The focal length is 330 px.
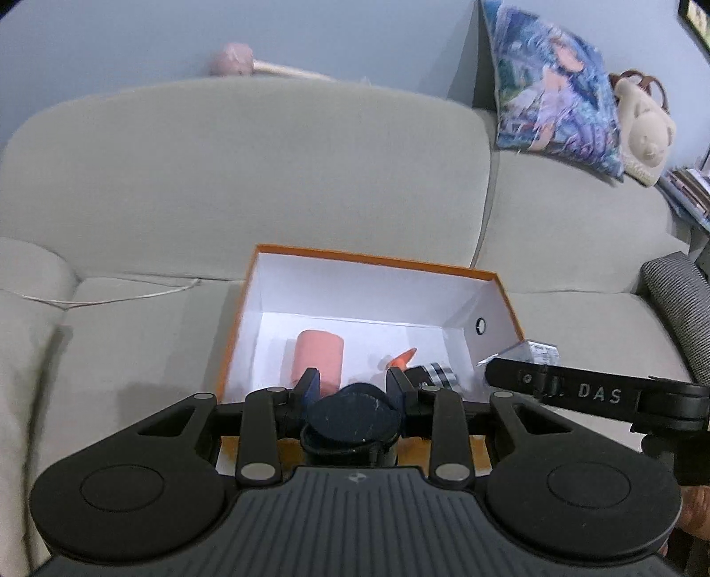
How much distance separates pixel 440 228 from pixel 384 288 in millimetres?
185

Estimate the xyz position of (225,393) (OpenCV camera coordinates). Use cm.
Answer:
(-10.5, 7.7, 23.9)

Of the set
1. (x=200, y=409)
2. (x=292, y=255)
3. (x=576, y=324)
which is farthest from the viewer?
(x=576, y=324)

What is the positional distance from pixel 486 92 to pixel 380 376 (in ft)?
2.026

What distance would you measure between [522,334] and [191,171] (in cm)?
48.6

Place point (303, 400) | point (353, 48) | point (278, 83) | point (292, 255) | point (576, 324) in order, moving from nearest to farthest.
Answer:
1. point (303, 400)
2. point (292, 255)
3. point (278, 83)
4. point (353, 48)
5. point (576, 324)

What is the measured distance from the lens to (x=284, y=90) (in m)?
0.407

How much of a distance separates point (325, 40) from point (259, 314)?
505 millimetres

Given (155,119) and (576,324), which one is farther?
(576,324)

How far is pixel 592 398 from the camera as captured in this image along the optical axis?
118 millimetres

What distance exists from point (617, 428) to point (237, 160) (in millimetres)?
736

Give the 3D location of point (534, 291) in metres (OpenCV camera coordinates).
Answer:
(0.372, -0.009, 0.614)

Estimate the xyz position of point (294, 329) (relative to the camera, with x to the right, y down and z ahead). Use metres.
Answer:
(-0.080, 0.043, 0.421)

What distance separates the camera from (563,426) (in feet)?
0.226

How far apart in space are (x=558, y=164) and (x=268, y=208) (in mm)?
527

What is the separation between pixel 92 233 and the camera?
1.363 ft

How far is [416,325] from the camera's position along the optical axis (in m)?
0.458

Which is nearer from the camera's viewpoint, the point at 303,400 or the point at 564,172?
the point at 303,400

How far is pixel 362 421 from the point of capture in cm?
9.8

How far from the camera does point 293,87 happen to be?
41.2cm

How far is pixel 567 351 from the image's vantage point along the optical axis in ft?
1.622

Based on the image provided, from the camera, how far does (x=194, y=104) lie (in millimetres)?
380

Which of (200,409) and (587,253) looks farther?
(587,253)
